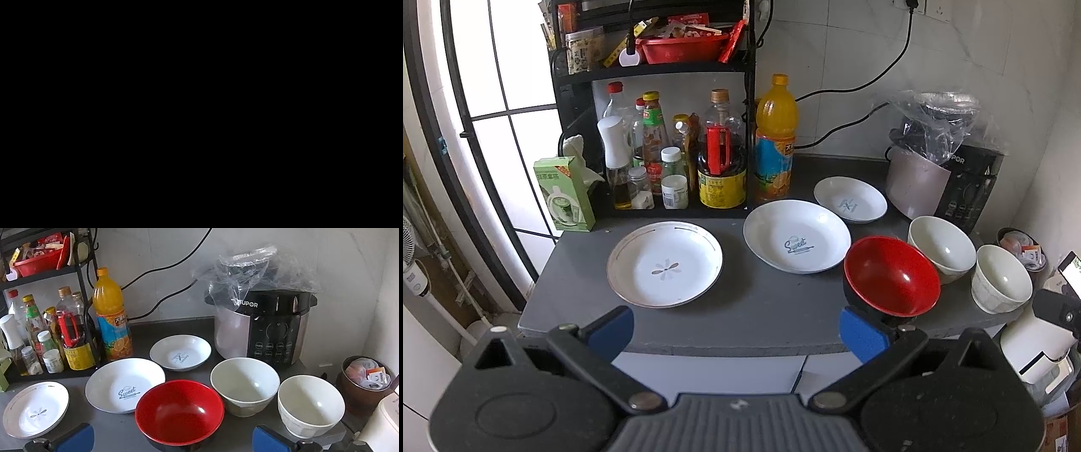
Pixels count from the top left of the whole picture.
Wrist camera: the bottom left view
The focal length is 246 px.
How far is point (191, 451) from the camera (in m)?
0.439
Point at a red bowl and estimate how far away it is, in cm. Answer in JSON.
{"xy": [179, 411], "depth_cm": 53.4}
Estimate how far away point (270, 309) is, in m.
0.506
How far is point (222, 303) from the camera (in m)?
0.538
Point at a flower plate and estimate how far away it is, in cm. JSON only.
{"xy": [36, 409], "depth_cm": 59.3}
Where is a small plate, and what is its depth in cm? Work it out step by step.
Location: (181, 352)
Edges: (149, 353), (211, 353)
Span in pixels = 211 − 149 = 62 px
Physical span ≈ 18.1 cm
Depth = focal length × physical span ÷ span in pixels = 246 × 18.1 ÷ 62 = 71.8 cm
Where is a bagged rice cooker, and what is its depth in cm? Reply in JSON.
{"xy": [268, 320], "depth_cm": 52.1}
